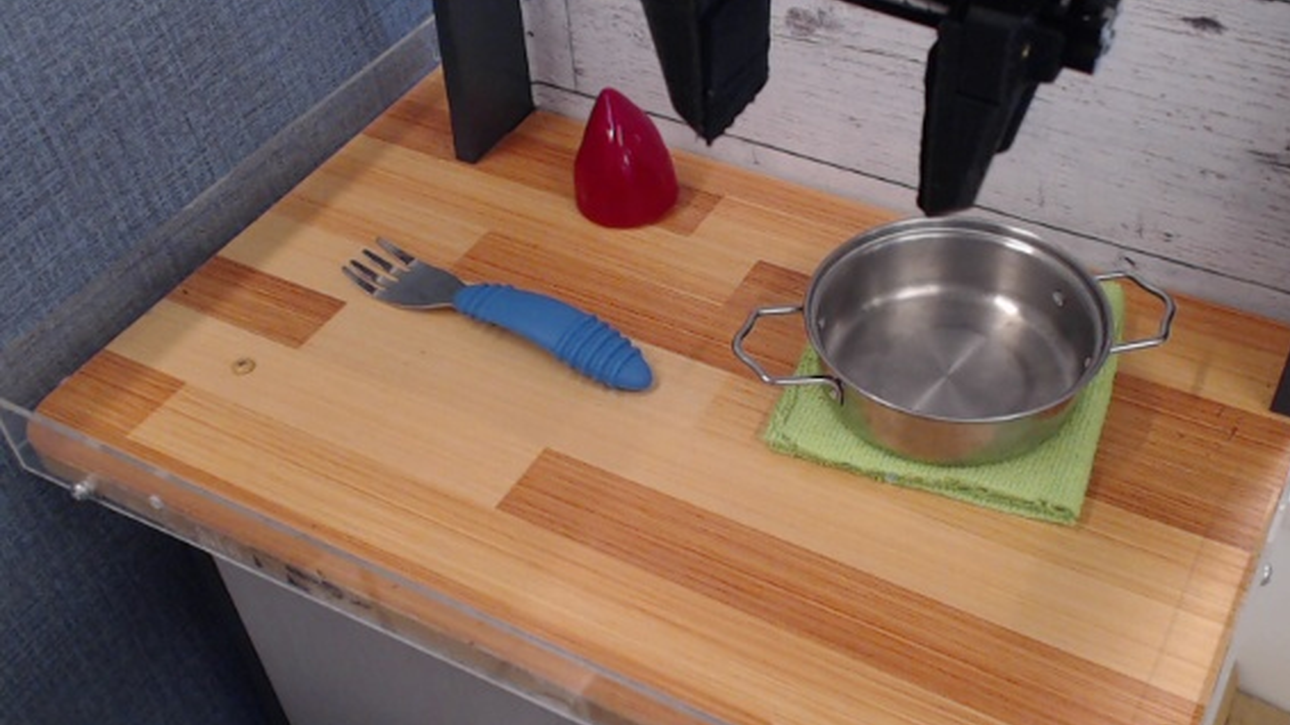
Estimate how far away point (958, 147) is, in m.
0.256
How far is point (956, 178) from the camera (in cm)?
26.3
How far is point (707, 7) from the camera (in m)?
0.270
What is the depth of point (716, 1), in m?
0.272
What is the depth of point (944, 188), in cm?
26.6
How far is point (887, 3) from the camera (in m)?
0.253
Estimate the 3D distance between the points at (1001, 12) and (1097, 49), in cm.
1.9
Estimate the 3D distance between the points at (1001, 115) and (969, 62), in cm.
1.2
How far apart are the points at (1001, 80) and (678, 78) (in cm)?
7.2
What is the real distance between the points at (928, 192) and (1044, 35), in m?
0.041
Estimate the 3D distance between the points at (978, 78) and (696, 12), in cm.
5.8
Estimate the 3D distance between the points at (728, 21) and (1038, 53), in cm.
6.7
